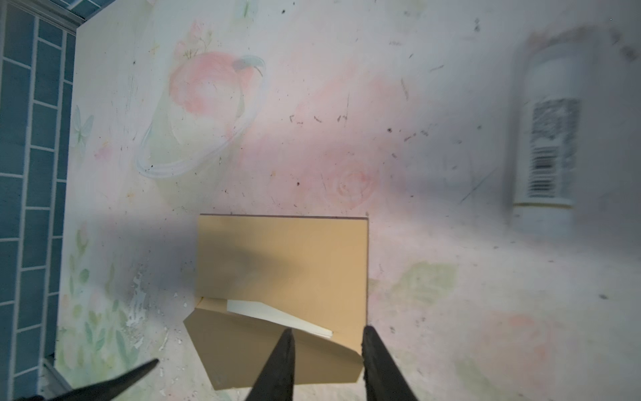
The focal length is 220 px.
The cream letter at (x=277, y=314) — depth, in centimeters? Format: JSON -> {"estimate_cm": 22.9}
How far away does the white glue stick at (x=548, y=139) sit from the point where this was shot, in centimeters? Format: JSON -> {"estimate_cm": 12.2}
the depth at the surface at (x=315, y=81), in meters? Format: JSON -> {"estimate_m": 0.217}
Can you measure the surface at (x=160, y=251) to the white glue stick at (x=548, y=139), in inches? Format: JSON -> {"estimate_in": 16.6}
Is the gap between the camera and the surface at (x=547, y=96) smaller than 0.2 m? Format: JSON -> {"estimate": true}
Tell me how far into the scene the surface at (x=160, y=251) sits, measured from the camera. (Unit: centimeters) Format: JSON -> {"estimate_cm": 32.5}
